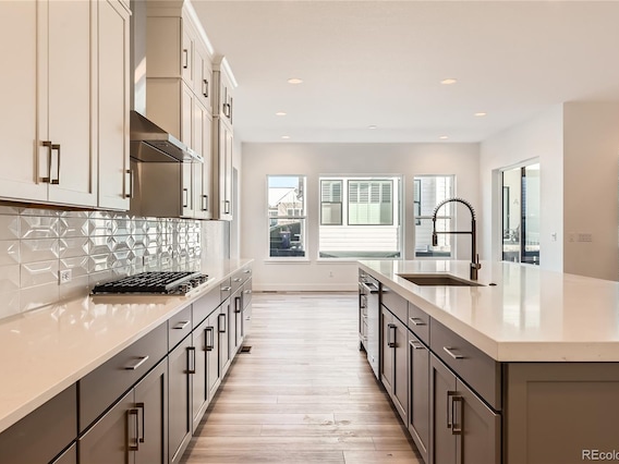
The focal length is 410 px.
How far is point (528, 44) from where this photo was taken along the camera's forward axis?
3.63 m

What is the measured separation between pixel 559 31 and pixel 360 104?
95.8 inches

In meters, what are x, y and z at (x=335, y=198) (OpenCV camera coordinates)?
(0.51, -0.67, 8.19)

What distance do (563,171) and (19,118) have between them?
594 centimetres

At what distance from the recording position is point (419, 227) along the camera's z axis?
8179 millimetres

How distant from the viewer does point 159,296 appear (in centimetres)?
208

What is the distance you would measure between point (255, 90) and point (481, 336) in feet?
14.2

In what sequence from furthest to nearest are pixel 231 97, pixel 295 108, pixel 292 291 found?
pixel 292 291
pixel 295 108
pixel 231 97

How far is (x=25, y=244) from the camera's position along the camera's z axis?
5.67 ft

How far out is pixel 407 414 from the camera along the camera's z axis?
2267 millimetres

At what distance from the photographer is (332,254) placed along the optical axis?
821 centimetres

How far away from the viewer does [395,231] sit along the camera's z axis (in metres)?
8.24

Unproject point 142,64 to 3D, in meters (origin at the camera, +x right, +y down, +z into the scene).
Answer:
(-1.06, -1.06, 2.56)

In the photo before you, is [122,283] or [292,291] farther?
[292,291]

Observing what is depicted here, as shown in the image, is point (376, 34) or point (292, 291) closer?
point (376, 34)

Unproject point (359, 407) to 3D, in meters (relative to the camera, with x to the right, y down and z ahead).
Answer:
(0.35, 1.23, 2.86)

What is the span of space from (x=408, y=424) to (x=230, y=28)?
10.4 ft

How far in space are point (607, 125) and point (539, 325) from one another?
17.8 feet

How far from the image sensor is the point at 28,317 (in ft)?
5.35

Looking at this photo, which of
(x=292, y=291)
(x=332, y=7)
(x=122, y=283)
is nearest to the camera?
(x=122, y=283)

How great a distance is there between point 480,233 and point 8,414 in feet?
27.1

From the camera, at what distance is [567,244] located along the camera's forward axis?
17.8ft
